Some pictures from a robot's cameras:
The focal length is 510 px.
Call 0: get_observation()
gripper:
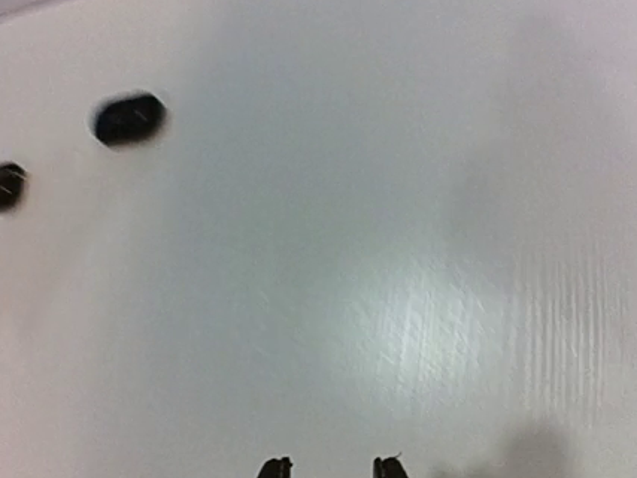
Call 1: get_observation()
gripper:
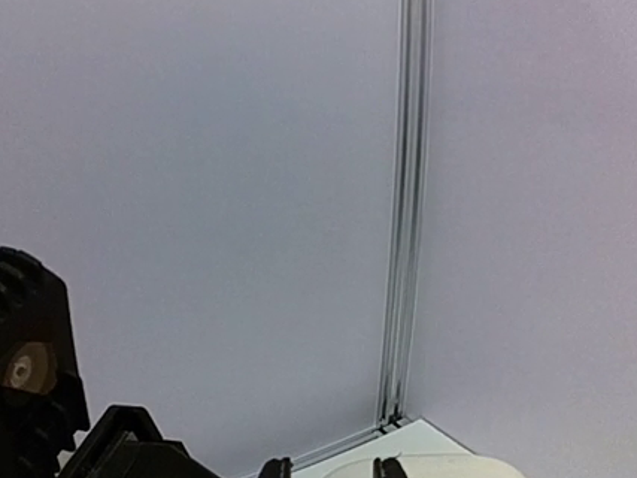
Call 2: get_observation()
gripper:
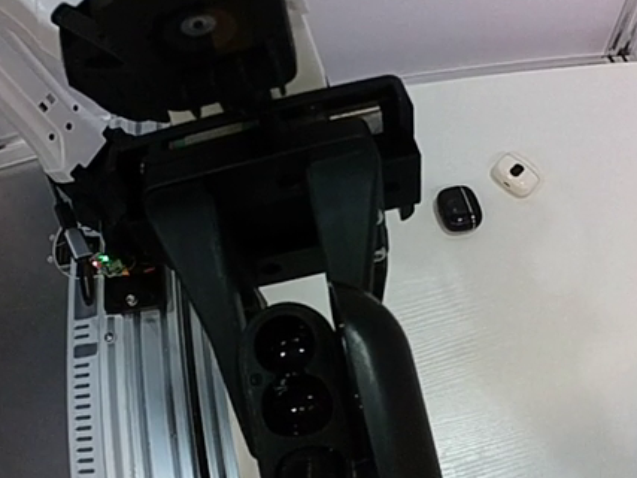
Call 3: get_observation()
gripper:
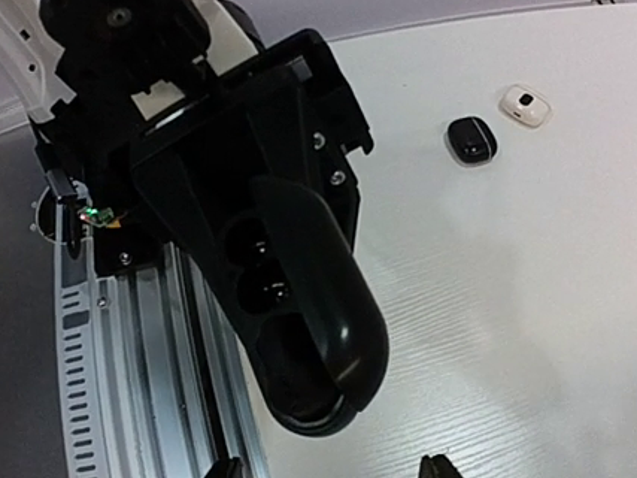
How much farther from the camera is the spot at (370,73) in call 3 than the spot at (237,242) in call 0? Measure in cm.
23.2 centimetres
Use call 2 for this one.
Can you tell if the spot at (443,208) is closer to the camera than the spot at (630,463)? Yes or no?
no
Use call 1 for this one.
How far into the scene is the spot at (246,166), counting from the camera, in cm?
58.3 centimetres
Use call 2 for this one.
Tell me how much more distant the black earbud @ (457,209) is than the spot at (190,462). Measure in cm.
10.0 centimetres
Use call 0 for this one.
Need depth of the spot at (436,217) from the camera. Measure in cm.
30.8 centimetres
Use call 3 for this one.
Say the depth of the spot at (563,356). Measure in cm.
39.3 centimetres
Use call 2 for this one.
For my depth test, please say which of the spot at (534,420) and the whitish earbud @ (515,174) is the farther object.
the whitish earbud @ (515,174)
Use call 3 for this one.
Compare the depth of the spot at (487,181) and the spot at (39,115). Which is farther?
the spot at (487,181)
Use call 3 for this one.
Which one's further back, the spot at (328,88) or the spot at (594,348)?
the spot at (594,348)
